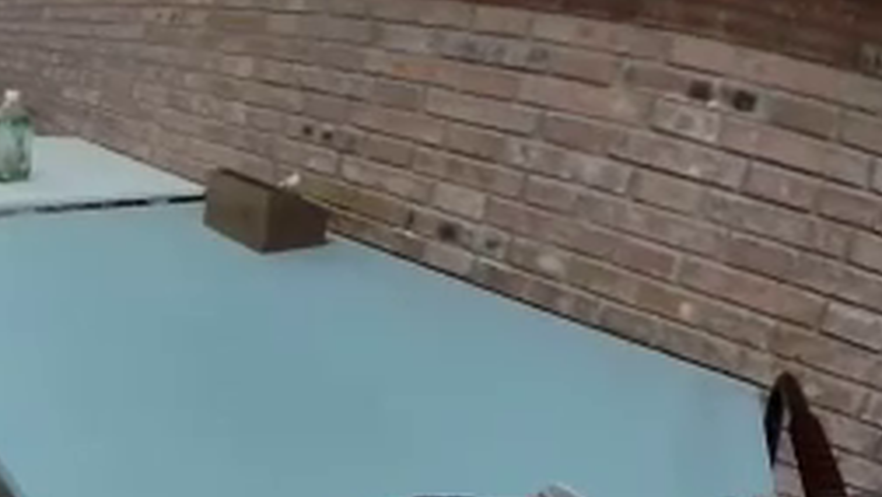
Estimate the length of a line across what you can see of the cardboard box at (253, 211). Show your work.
True span: about 23.3 cm
Endpoints: (206, 201), (326, 227)
Apparent span = sqrt((326 - 206)^2 + (227 - 201)^2) = 123 px
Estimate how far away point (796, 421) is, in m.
0.511
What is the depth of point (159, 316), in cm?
60.5
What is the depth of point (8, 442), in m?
0.336
